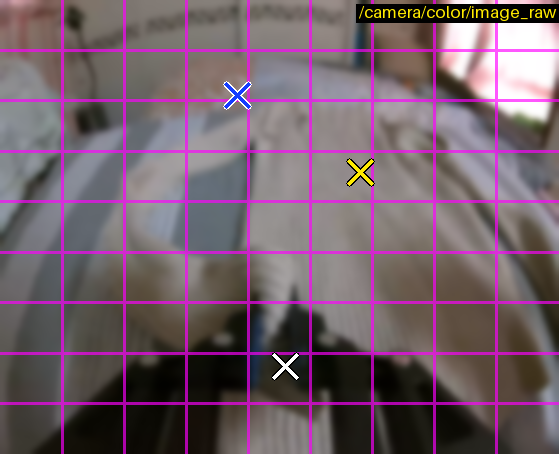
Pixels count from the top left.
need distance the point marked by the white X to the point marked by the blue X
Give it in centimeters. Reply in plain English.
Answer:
The point marked by the blue X lies at a distance from the point marked by the white X of about 120.7 centimeters.
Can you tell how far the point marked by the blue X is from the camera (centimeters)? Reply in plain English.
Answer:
The range from the camera to the point marked by the blue X is 104.8 centimeters.
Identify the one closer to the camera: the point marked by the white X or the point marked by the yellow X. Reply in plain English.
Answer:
Of the two, the point marked by the white X and the point marked by the yellow X, the one nearest the camera is the point marked by the white X.
